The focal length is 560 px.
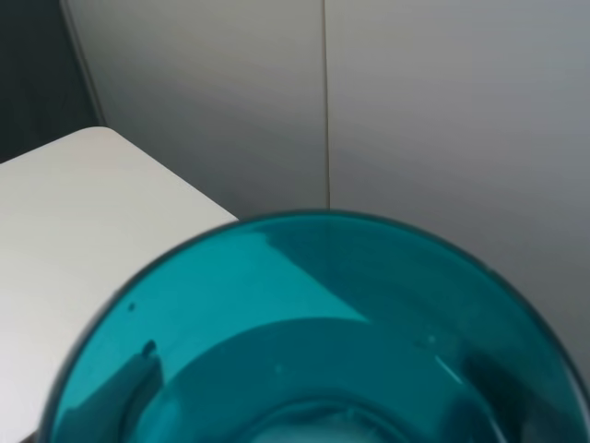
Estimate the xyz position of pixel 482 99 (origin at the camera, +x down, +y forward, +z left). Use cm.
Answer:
(-8.2, 37.5, -12.3)

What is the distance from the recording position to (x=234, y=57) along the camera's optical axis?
547mm

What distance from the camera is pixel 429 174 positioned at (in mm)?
442

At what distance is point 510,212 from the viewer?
0.40 metres

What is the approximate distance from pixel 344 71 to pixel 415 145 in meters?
0.08

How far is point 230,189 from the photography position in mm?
694

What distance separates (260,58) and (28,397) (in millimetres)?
334

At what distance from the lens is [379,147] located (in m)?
0.47

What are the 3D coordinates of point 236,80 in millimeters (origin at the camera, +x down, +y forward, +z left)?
(-142, 564, 61)

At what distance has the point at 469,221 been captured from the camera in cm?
43.5

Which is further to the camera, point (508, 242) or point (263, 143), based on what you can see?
point (263, 143)

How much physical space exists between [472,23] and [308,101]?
6.94 inches

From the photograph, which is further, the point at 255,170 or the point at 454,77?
the point at 255,170

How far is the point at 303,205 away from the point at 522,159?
25.2cm

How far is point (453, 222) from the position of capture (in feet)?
1.47

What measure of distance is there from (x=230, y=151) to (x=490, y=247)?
325 mm

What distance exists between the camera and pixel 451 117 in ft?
1.31

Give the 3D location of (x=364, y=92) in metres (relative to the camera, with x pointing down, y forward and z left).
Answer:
(-0.103, 0.448, -0.054)

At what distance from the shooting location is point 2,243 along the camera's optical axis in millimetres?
486

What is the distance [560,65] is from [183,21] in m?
0.39

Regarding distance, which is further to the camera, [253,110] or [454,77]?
[253,110]
